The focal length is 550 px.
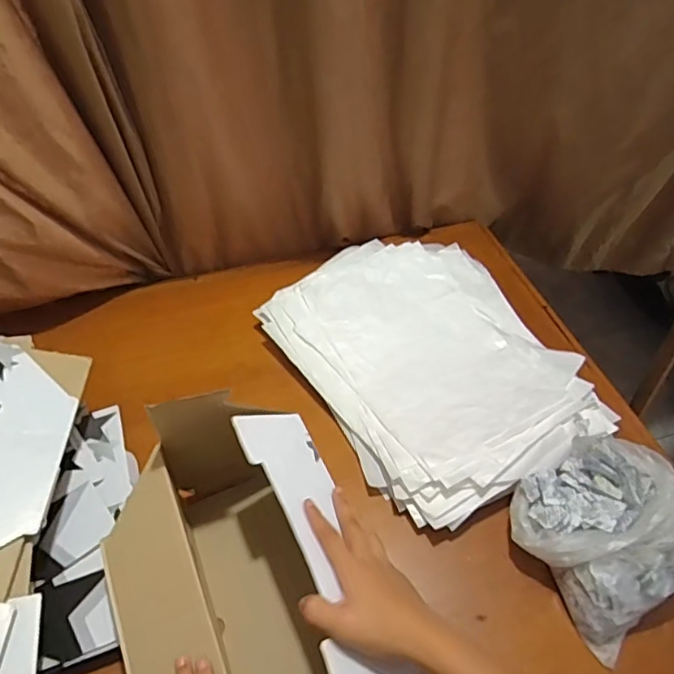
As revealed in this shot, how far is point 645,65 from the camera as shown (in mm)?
736

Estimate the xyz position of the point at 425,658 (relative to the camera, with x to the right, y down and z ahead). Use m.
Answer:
(0.063, 0.227, 0.387)

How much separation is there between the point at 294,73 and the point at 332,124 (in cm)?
7.8

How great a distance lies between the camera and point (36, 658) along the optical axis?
18.75 inches

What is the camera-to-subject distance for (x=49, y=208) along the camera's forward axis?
71.5 cm

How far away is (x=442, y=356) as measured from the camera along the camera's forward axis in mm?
760

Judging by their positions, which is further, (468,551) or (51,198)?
(51,198)

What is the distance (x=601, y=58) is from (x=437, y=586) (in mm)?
711

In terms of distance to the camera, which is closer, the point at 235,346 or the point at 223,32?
the point at 223,32

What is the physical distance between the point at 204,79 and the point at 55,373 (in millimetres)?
385

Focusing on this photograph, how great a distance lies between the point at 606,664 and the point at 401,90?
28.60 inches

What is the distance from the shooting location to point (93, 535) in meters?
0.593

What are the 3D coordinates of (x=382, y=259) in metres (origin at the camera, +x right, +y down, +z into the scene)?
(0.070, -0.121, 0.855)

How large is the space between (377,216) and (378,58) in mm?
269

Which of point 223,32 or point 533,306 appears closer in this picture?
point 223,32

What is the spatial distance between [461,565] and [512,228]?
71.2cm

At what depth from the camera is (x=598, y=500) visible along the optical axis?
0.577 metres

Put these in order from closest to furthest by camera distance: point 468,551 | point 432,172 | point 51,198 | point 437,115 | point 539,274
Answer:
point 468,551
point 51,198
point 437,115
point 432,172
point 539,274

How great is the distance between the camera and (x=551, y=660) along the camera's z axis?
21.32 inches

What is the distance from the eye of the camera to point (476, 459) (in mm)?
615

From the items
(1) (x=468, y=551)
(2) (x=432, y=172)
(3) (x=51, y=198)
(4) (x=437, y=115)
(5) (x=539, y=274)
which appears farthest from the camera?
(5) (x=539, y=274)

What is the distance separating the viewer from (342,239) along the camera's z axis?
92.1 cm

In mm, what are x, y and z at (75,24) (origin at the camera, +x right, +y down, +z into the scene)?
(-277, -330, 587)
